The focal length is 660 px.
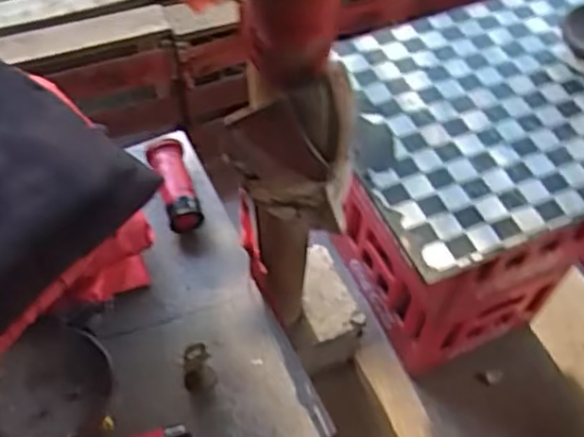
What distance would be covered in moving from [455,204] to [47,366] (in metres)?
0.601

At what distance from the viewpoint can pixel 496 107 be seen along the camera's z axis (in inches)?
42.05

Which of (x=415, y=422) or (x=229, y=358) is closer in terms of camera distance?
(x=229, y=358)

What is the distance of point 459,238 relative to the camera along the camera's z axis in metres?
0.896

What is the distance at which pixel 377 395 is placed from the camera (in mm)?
1307

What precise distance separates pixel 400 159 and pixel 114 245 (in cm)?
43.4

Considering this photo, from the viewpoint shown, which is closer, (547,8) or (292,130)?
(292,130)

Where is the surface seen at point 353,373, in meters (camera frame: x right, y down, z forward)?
(0.126, 0.316, 1.329)

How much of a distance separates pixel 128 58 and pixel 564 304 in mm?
1093

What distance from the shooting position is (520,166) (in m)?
0.985

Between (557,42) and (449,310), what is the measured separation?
0.505 metres

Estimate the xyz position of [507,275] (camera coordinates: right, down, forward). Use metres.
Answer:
(0.365, 0.096, 1.102)

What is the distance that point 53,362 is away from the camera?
0.871m

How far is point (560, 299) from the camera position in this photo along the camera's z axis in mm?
1461

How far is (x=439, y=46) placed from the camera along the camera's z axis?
114.9 centimetres

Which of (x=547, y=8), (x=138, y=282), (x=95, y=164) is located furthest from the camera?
(x=547, y=8)

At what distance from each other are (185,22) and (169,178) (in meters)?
0.475

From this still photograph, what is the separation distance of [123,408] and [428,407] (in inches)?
26.82

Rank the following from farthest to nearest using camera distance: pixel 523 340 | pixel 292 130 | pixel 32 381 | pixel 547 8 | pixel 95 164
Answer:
pixel 523 340 > pixel 547 8 > pixel 32 381 > pixel 95 164 > pixel 292 130

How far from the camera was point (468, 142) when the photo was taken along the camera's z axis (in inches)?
39.68

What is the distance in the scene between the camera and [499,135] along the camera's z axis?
102.5 cm

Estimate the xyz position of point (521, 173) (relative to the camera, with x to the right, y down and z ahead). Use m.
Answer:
(0.343, -0.067, 0.978)

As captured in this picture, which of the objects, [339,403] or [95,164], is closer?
[95,164]
